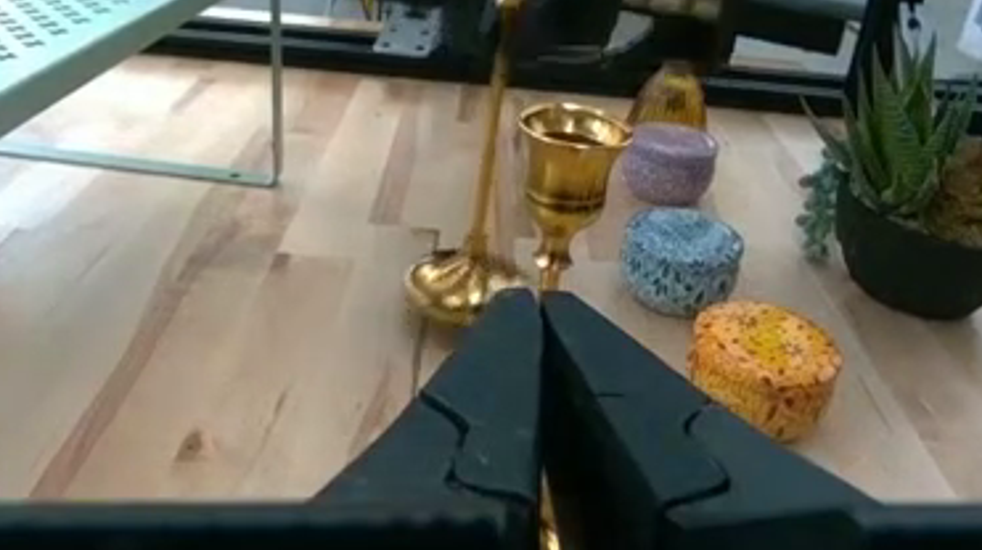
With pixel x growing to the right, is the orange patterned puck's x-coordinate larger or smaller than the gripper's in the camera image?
larger
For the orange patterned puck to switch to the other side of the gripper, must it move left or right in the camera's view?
left
